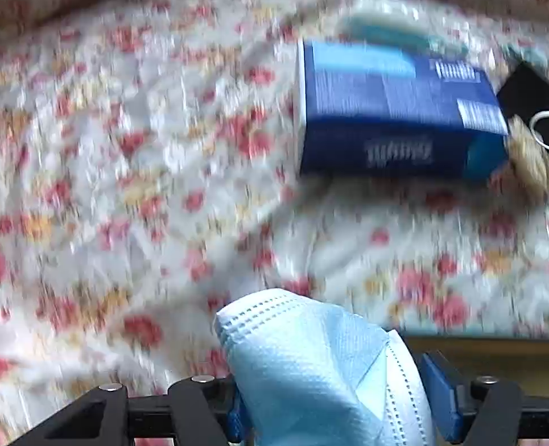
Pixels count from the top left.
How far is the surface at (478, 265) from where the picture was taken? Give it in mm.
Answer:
279 mm
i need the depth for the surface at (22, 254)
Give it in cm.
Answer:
27.4 cm
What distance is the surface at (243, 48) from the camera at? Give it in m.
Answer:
0.366 m
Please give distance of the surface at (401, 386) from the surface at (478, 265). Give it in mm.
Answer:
206 mm
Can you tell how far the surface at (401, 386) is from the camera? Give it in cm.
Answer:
10.7 cm
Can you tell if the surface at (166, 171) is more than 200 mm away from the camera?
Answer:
Yes
